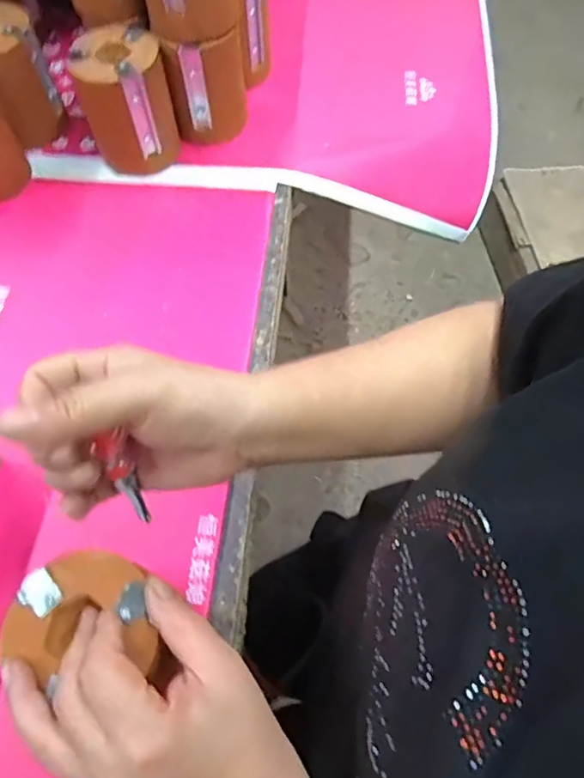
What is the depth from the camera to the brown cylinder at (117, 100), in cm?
50.2
